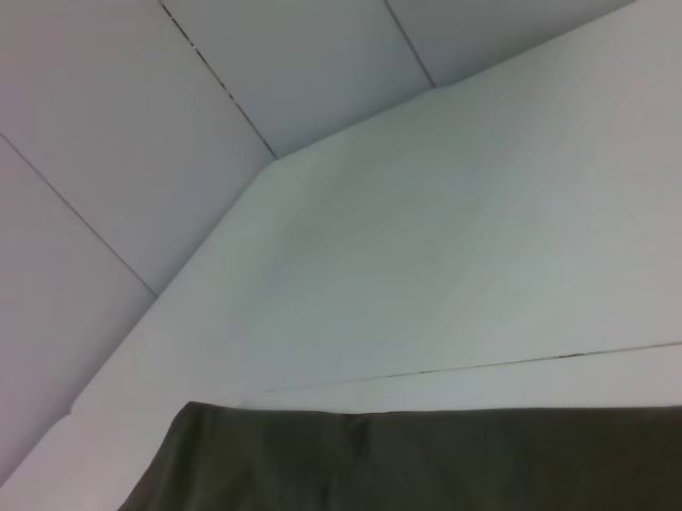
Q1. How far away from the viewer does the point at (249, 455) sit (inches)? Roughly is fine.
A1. 21in.

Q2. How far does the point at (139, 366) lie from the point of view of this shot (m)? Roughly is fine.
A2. 0.85m.

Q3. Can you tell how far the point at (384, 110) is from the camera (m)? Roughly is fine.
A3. 1.06m.

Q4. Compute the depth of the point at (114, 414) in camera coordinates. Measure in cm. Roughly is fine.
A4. 78cm.

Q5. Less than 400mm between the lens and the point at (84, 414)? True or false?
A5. False.

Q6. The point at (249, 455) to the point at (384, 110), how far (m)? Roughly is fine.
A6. 0.68m.

